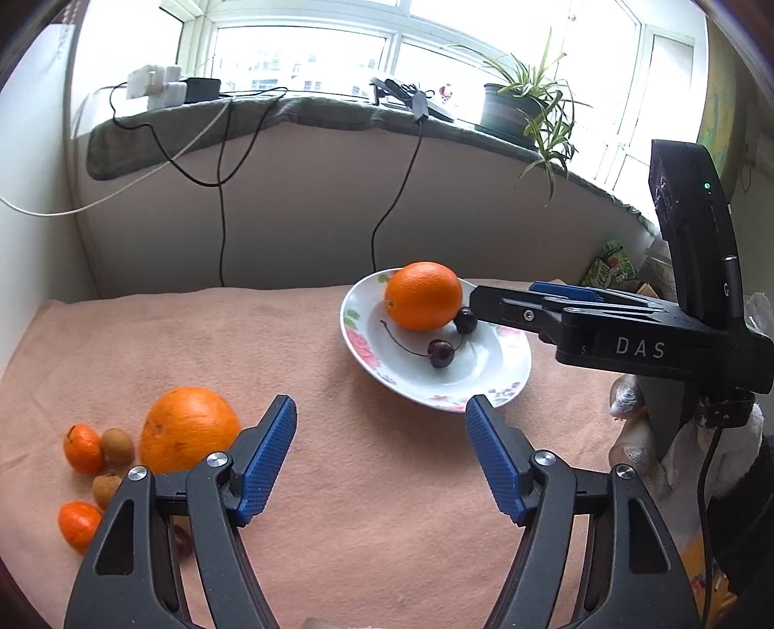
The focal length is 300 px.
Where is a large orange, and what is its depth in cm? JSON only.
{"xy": [423, 295], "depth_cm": 24.9}
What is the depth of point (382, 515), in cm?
16.0
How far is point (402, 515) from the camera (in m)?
0.162
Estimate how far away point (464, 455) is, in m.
0.201
